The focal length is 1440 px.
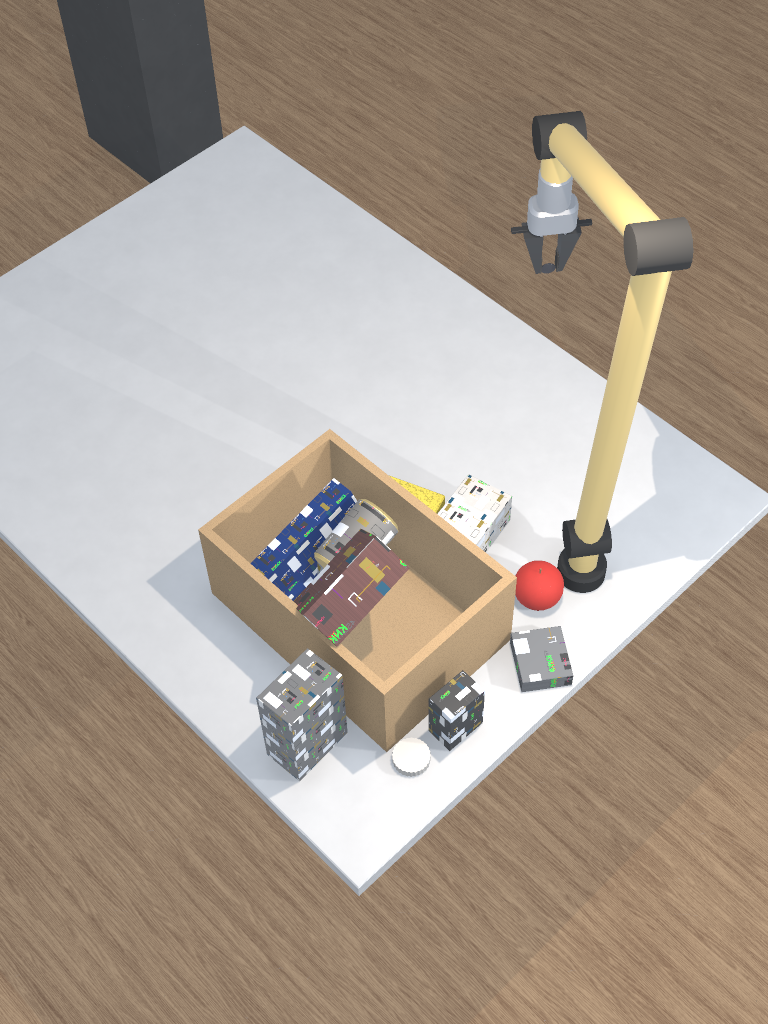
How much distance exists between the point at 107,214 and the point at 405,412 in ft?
2.426

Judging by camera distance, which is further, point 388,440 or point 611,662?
point 611,662

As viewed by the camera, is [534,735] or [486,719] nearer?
[486,719]

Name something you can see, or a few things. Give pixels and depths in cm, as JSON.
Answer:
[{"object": "cap", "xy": [411, 757], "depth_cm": 202.7}]

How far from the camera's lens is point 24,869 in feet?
9.427

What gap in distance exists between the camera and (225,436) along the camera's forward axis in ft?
7.833

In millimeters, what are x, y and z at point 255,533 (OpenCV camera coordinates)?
(-193, 32, 2169)

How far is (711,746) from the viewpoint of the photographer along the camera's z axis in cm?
299.8

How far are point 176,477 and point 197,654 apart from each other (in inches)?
13.21

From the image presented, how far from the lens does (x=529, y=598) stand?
7.002 feet

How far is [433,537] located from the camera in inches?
82.71

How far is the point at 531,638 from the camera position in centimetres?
211.6

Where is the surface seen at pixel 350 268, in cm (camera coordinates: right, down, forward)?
(-6.1, -44.0, 260.8)

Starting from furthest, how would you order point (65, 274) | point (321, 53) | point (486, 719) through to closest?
point (321, 53) → point (65, 274) → point (486, 719)

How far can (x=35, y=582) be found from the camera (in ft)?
10.732

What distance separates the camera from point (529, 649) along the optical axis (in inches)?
82.90

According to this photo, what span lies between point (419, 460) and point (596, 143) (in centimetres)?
207.1

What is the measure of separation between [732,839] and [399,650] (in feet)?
3.591
